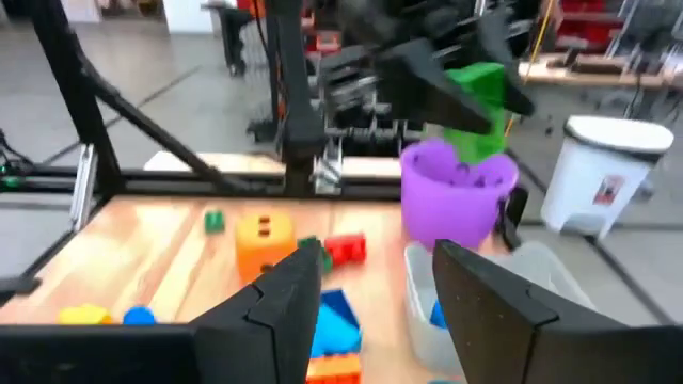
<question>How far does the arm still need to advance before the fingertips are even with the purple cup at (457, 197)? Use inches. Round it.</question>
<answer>14 in</answer>
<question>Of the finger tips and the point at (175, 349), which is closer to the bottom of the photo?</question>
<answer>the point at (175, 349)</answer>
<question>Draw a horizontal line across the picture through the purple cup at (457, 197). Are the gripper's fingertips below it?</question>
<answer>yes</answer>
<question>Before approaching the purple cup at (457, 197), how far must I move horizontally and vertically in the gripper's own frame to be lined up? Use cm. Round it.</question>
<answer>right 15 cm, down 12 cm</answer>
